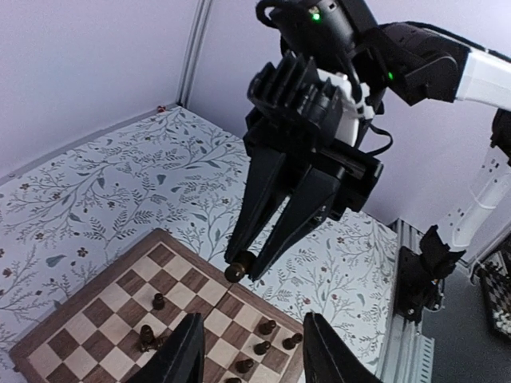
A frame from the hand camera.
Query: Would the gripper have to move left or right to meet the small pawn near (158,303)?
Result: Left.
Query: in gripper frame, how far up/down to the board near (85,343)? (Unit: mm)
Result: Down 173mm.
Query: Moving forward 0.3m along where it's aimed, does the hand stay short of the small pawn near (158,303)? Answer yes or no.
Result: No.
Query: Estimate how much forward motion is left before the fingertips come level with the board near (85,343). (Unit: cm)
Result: 7.2cm.
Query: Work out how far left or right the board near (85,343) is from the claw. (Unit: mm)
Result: Left 191mm.
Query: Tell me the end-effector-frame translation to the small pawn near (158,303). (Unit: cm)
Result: Left 11.4cm, down 16.2cm, forward 14.0cm.
